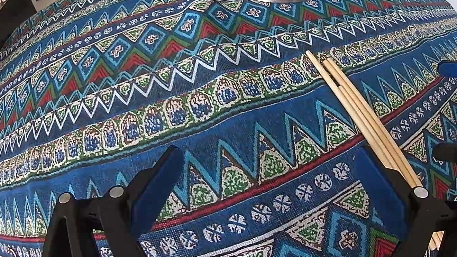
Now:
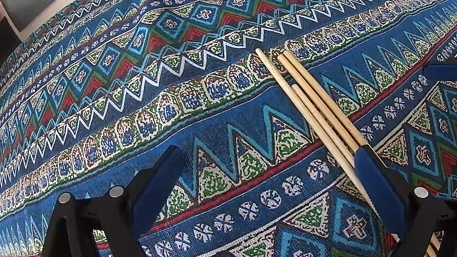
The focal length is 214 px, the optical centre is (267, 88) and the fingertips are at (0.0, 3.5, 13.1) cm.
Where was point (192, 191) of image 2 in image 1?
[252, 172]
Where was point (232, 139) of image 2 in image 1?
[290, 126]
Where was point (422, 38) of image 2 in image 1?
[437, 61]
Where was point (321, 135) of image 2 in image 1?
[363, 130]
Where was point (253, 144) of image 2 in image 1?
[308, 132]
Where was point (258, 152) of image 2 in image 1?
[312, 139]
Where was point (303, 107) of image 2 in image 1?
[348, 105]
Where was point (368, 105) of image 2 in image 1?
[397, 110]
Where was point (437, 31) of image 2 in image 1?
[449, 57]
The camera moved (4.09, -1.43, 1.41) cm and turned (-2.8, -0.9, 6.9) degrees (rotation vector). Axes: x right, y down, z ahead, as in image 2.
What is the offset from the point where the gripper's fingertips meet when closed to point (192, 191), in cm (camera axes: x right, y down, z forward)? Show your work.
In image 1: (252, 172)
Lens distortion: too large to triangulate
Depth ~ 10.6 cm
Right of the camera ~ -4.3 cm
Down from the camera ~ 5.9 cm
Offset = (right, down, depth) - fingertips = (-4.3, 5.9, 10.6) - (0.0, 3.5, 13.1) = (-4.3, 2.4, -2.5) cm
Between the fingers? maybe
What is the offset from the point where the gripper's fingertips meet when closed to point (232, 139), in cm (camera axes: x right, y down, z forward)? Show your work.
In image 1: (290, 126)
Lens distortion: small
With the camera's turn undone = (290, 126) rotated by (2.8, 0.9, -6.9) degrees = (297, 112)
Parallax in x = 297 - 232 = 65 px
Pixels from centre = 297 - 267 = 30 px
Depth = (focal length * move right - pixels from centre * move ahead) / parallax = (214 * 4.09 - 30 * 1.41) / 65 = (875.26 - 42.3) / 65 = 832.96 / 65 = 12.8 cm
Right of the camera = (x - centre x) * depth / focal length = (232 - 267) * 12.8 / 214 = -2.1 cm
Down from the camera = (y - centre y) * depth / focal length = (139 - 88) * 12.8 / 214 = 3.1 cm
Offset = (right, down, depth) - fingertips = (-2.1, 3.1, 12.8) - (0.0, 3.5, 13.1) = (-2.1, -0.4, -0.3) cm
Between the fingers? maybe
